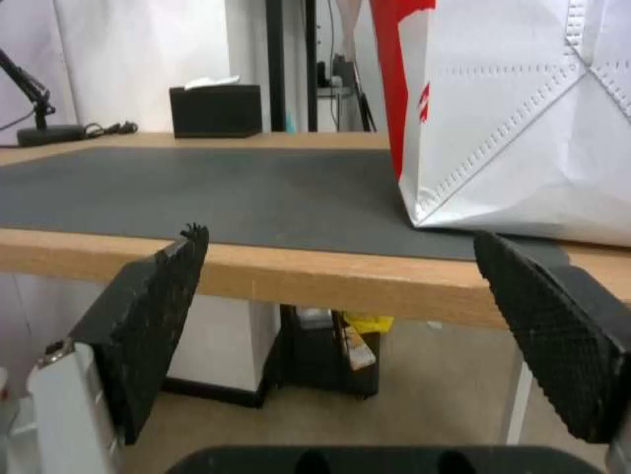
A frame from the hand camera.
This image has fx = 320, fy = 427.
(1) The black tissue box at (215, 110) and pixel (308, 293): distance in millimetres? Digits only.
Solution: 659
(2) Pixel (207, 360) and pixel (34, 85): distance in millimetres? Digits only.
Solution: 806
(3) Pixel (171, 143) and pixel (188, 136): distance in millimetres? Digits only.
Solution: 76
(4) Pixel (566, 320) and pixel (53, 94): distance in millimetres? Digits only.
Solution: 1288
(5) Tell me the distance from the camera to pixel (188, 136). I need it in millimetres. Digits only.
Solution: 810
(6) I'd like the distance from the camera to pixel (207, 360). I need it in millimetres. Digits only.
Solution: 1185
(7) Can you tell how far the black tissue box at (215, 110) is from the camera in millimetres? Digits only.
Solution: 774
